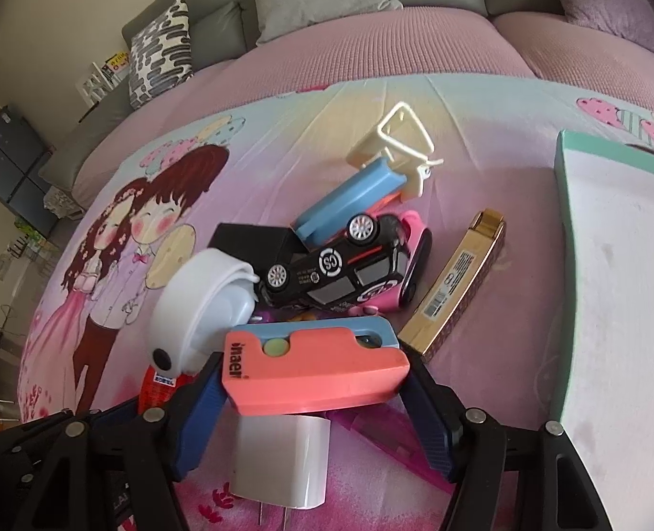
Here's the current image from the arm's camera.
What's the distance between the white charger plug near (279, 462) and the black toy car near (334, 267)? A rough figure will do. About 8 cm
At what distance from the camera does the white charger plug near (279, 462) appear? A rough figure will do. About 10 cm
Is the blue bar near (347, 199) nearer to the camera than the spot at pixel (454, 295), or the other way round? The spot at pixel (454, 295)
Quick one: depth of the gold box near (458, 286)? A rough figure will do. About 12 cm
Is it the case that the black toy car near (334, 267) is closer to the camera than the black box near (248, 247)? Yep
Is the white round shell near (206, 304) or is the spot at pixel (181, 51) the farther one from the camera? The spot at pixel (181, 51)
